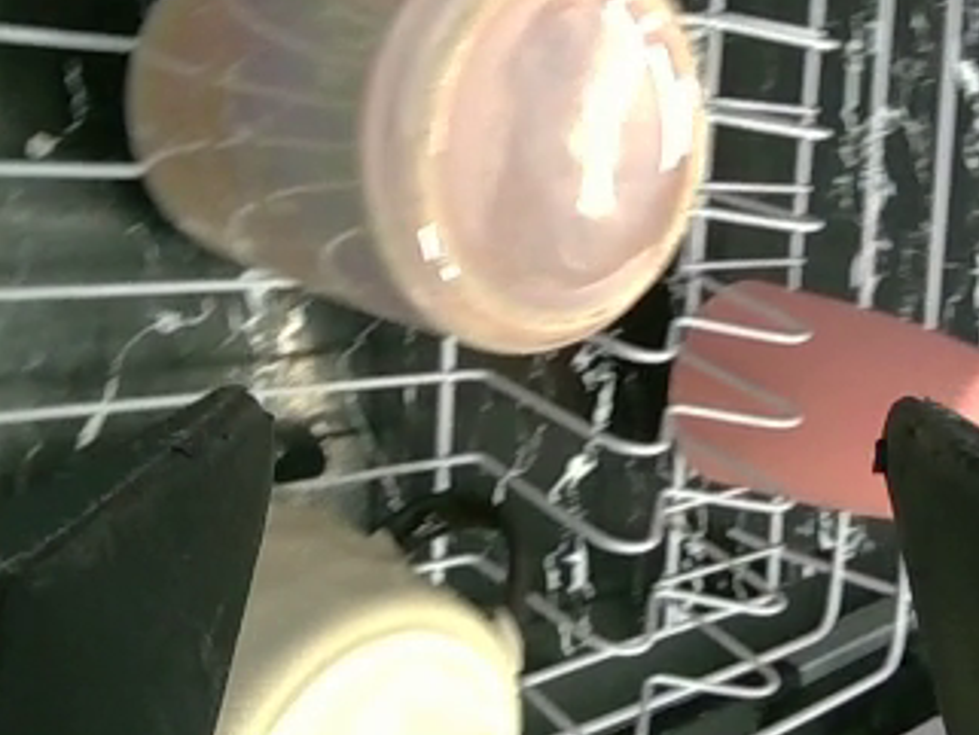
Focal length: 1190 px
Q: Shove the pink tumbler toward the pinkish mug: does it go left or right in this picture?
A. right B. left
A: B
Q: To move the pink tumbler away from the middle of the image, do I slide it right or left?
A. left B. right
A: B
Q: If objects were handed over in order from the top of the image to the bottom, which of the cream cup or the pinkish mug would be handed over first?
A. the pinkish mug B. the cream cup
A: A
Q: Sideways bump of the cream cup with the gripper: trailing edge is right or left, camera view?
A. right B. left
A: A
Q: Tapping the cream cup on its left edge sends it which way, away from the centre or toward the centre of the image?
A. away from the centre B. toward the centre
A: B
